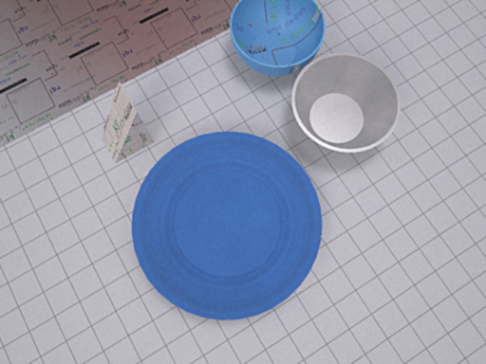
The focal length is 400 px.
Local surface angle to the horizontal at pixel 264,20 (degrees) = 48
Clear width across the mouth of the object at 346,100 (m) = 0.118
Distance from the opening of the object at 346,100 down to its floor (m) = 0.047
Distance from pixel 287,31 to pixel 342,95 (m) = 0.116
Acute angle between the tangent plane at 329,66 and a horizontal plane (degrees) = 63
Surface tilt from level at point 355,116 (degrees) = 0
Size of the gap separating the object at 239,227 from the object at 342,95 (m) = 0.033
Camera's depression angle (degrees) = 75
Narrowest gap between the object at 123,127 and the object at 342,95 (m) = 0.169
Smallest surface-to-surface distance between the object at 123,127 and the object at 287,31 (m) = 0.139
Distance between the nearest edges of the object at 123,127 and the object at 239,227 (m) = 0.029
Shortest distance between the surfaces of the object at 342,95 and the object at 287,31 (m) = 0.004
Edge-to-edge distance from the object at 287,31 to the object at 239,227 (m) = 0.076
